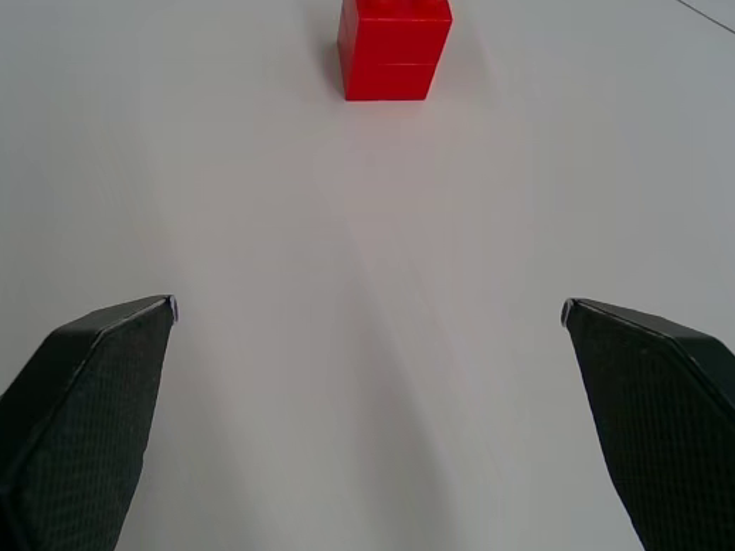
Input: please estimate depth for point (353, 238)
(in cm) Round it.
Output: Maybe 18 centimetres.
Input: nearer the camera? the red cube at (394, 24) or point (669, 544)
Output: Looks like point (669, 544).
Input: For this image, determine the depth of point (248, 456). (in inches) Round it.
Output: Roughly 5 inches from the viewpoint.
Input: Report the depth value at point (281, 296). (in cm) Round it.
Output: Point (281, 296) sits about 16 centimetres away.
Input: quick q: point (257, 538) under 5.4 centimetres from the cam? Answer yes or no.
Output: No
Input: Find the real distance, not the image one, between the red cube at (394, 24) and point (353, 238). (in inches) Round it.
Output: Just about 3 inches.
